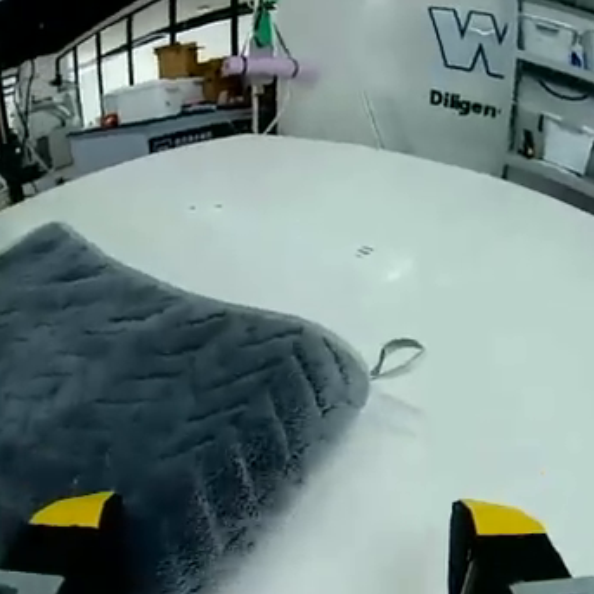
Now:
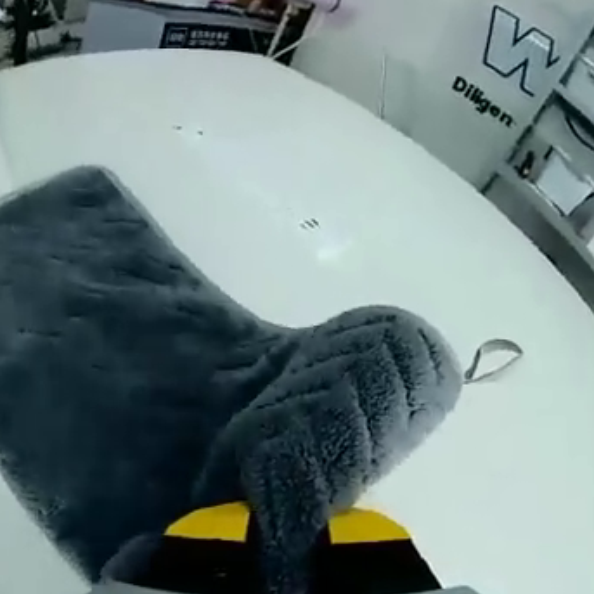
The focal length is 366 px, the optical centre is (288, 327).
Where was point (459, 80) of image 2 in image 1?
[434, 93]
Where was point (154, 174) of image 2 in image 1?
[181, 252]
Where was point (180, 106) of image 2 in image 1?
[188, 191]
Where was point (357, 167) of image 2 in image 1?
[383, 191]
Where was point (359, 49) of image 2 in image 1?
[333, 102]
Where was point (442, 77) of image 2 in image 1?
[418, 97]
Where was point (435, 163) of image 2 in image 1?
[451, 168]
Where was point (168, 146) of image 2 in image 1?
[188, 225]
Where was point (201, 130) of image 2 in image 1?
[216, 204]
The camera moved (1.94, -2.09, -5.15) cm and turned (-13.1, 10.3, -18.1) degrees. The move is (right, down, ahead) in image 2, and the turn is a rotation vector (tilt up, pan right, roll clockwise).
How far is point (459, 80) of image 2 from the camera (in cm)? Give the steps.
Same point in image 1: (434, 93)
Lens distortion: too large to triangulate
Depth: about 176.0 cm
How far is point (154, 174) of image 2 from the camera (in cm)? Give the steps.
Same point in image 1: (181, 252)
Lens distortion: too large to triangulate
Depth: about 33.5 cm
